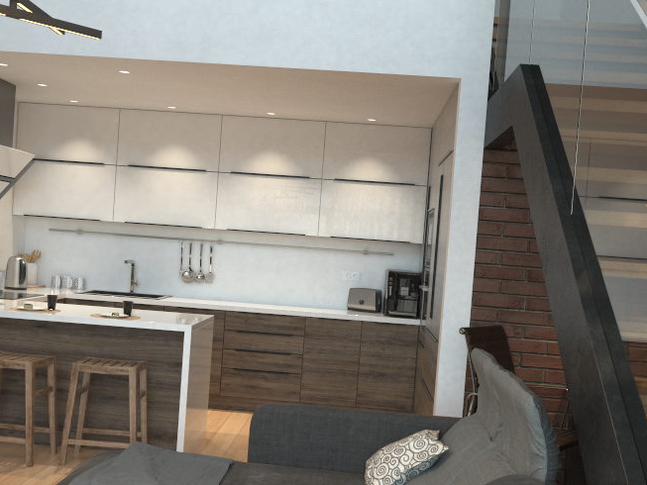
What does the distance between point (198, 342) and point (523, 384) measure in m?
3.06

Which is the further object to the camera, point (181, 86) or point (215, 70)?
point (181, 86)

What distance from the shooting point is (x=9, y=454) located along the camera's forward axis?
16.9 feet

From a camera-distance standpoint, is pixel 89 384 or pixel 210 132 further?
pixel 210 132

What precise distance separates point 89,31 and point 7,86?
3.91m

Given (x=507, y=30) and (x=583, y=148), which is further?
(x=507, y=30)

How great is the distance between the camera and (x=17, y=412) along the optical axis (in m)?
5.45

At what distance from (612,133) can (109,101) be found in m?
5.14

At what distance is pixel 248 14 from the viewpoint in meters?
5.19

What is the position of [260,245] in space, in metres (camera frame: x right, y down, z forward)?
(-0.55, 0.03, 7.59)

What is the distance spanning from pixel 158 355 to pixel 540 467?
3325 millimetres

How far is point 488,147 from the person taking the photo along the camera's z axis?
509cm

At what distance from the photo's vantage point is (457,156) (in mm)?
5130

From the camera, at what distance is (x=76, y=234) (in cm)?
765

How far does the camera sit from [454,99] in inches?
215

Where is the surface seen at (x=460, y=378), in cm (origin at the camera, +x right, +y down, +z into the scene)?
(80, 80, 512)

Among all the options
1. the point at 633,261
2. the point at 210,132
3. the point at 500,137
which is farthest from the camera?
the point at 210,132

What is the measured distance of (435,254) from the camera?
585 centimetres

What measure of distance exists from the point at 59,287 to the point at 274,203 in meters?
2.05

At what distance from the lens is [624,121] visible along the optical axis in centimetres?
248

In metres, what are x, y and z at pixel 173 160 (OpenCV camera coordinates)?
(-1.24, -0.68, 7.30)

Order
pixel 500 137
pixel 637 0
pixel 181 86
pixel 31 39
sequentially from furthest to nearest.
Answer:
pixel 181 86
pixel 31 39
pixel 500 137
pixel 637 0

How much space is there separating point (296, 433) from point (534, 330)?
1.86m
